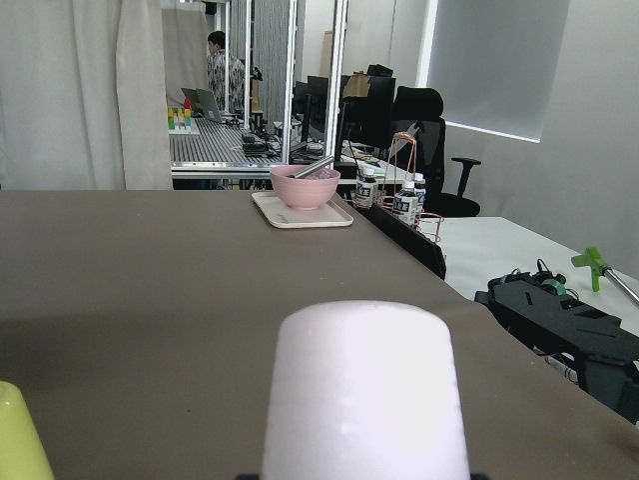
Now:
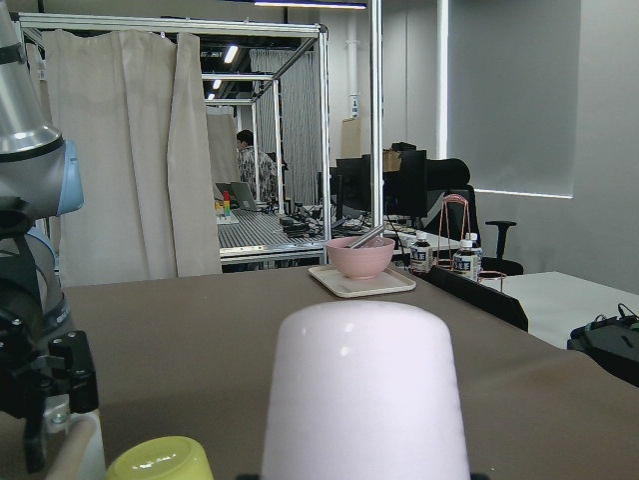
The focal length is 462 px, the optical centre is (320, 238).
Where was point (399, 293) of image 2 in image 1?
[336, 228]
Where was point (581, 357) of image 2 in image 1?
[481, 310]
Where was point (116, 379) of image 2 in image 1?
[23, 294]
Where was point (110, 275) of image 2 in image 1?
[53, 178]
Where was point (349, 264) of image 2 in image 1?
[292, 194]
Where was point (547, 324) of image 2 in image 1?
[472, 270]
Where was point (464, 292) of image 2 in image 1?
[396, 234]
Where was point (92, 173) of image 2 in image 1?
[32, 66]
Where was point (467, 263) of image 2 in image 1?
[406, 204]
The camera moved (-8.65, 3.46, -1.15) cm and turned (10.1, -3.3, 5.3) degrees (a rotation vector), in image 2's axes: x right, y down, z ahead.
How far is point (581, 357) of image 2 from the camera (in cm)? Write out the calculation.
Match in image 1: (481, 310)
Lens distortion: small
Without the rotation = (481, 310) rotated by (-10.1, 3.3, -5.3) degrees = (529, 381)
Disparity in x = 529 − 581 = -52 px
Pixels from centre = 529 − 320 = 209 px
Depth = (focal length × move right − pixels from centre × move ahead) ÷ disparity = (462 × (-8.65) − 209 × (-1.15)) ÷ (-52) = (-3996.3 − (-240.35)) ÷ (-52) = -3755.95 ÷ (-52) = 72.2 cm
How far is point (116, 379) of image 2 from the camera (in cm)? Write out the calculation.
Match in image 1: (23, 294)
Lens distortion: small
Without the rotation = (23, 294) rotated by (-10.1, 3.3, -5.3) degrees = (58, 402)
Disparity in x = 58 − 116 = -58 px
Pixels from centre = 58 − 320 = -262 px
Depth = (focal length × move right − pixels from centre × move ahead) ÷ disparity = (462 × (-8.65) − (-262) × (-1.15)) ÷ (-58) = (-3996.3 − 301.3) ÷ (-58) = -4297.6 ÷ (-58) = 74.1 cm
